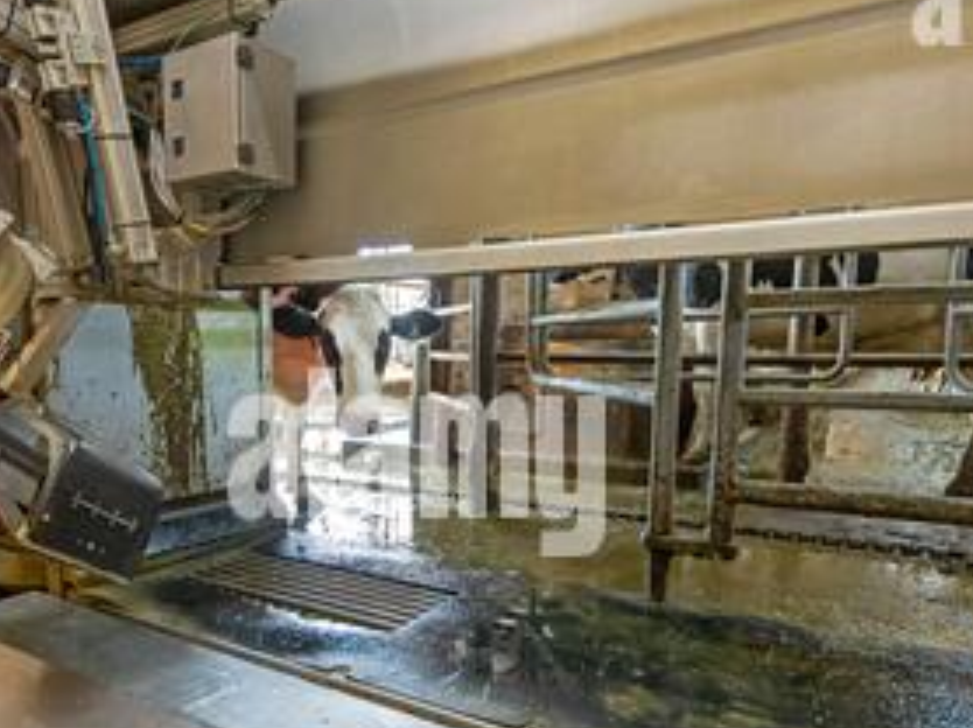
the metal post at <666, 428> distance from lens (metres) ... 2.1
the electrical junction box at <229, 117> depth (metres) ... 1.7
